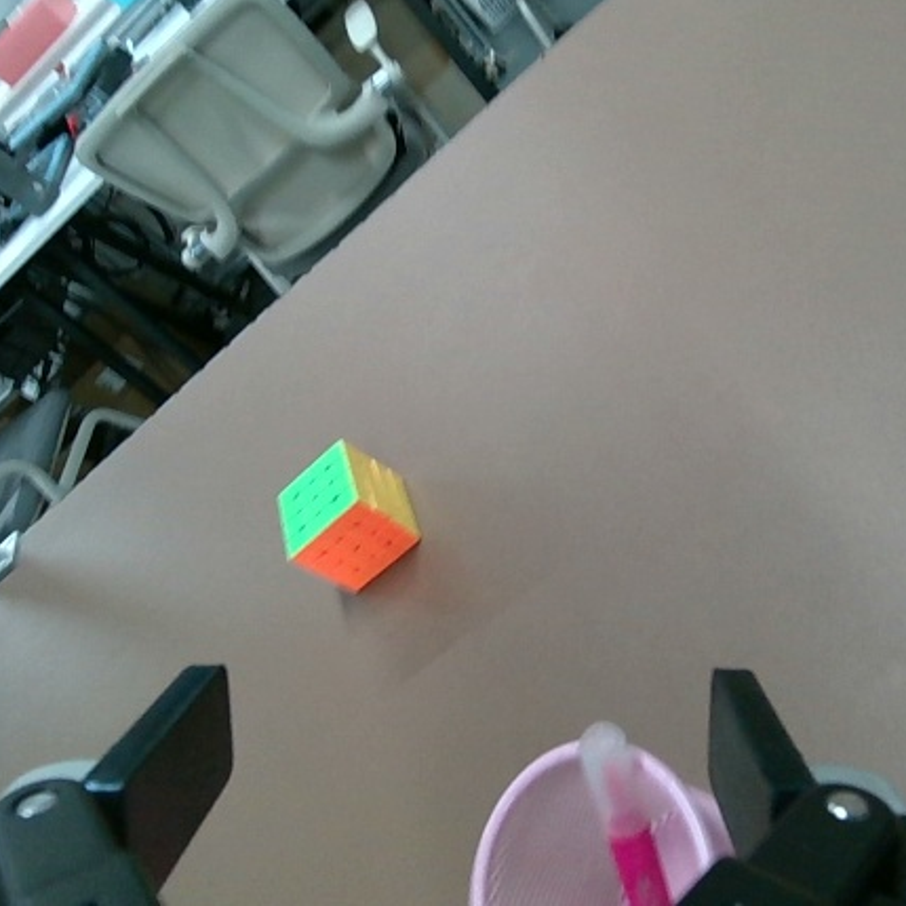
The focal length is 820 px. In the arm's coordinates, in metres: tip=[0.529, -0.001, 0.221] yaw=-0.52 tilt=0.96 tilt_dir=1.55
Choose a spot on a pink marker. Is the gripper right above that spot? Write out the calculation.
Pink marker: pixel (612, 767)
Spot straight below the gripper: (830, 887)
Offset right in the image ≈ -0.032 m
Offset up in the image ≈ 0.024 m
Image right, in the arm's axes = (cos(yaw), sin(yaw)) = (cos(-0.52), sin(-0.52)) = (0.868, -0.497)
Image up, in the arm's axes = (-sin(yaw), cos(yaw)) = (0.497, 0.868)
Move = offset right × image right + offset up × image up = -0.032 × (0.868, -0.497) + 0.024 × (0.497, 0.868) = (-0.016, 0.037) m
Target = tip + move = (0.529, -0.001) + (-0.016, 0.037) = (0.513, 0.036) m
Length of the move = √((-0.016)² + 0.037²) = 0.040 m
Lined up (within 0.02 m)? 0.040 ≥ 0.02, so no
